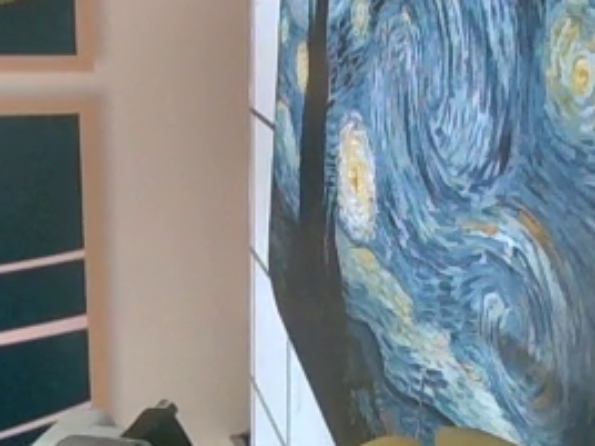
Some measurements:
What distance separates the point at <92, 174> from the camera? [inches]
Roughly 26.5 in.
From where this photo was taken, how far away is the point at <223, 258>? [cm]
The camera is 71.3 cm from the point at <223, 258>.
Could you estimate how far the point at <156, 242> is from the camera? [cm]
Its depth is about 69.9 cm.
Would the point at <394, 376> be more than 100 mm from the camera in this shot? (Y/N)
Y
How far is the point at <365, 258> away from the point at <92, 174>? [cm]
roughly 55.0 cm
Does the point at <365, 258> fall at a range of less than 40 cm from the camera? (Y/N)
Y
